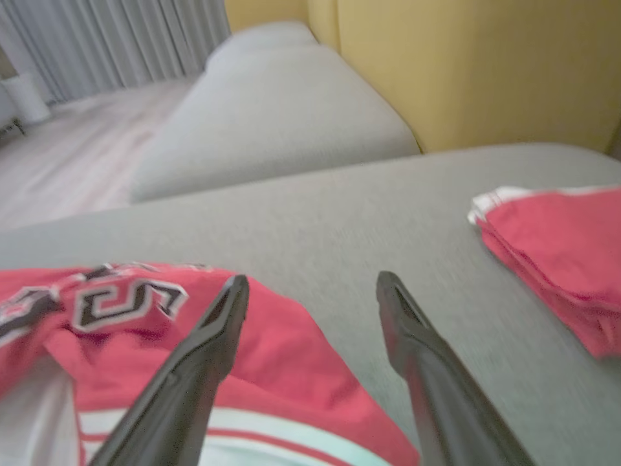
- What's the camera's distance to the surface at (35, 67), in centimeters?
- 310.8 centimeters
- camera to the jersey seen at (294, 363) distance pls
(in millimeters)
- 165 millimeters
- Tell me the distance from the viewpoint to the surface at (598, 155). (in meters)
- 0.401 meters
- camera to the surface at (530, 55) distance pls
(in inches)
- 17.6 inches
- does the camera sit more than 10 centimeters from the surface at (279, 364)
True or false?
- True
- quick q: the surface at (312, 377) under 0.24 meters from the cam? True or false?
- True
